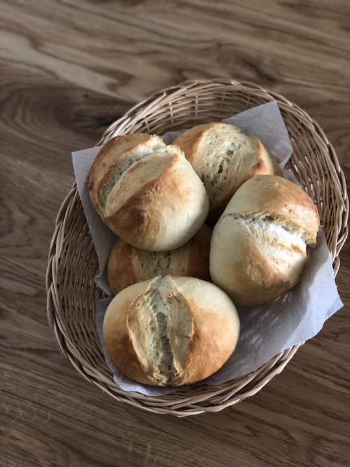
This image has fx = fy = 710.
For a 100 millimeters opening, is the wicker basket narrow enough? Nope
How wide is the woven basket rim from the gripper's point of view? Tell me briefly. Close to 249 millimeters.
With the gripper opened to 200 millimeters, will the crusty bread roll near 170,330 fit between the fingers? Yep
